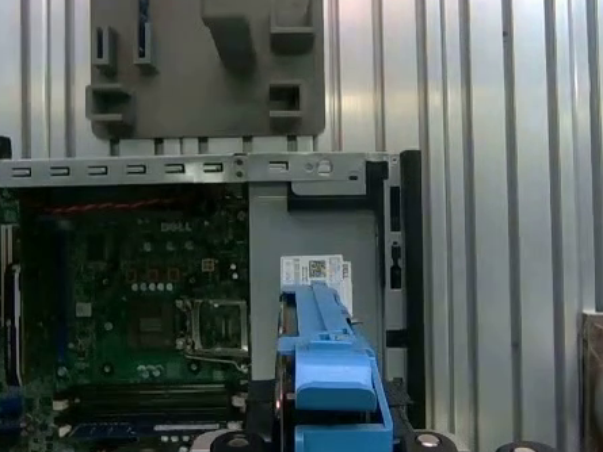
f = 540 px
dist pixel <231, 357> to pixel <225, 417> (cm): 4.9
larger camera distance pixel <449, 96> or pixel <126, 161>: pixel <449, 96>
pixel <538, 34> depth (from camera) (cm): 48.9
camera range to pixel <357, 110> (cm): 48.4
